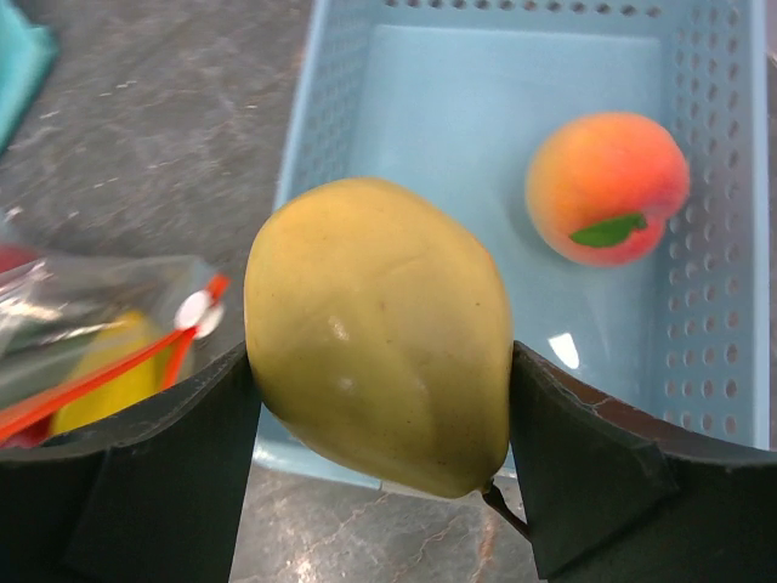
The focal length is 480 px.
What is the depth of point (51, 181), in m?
0.331
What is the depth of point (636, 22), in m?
0.291
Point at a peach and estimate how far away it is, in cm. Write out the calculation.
Pixel: (608, 179)
Edges: (561, 252), (648, 119)
Size in pixels = sqrt((648 - 561)^2 + (252 - 119)^2) = 159 px
Real size: about 7.3 cm
Distance = focal length * real size / size in pixels = 480 * 7.3 / 159 = 22.0 cm
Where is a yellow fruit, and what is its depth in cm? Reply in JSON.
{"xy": [379, 321], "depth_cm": 10.2}
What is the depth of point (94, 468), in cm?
6.1
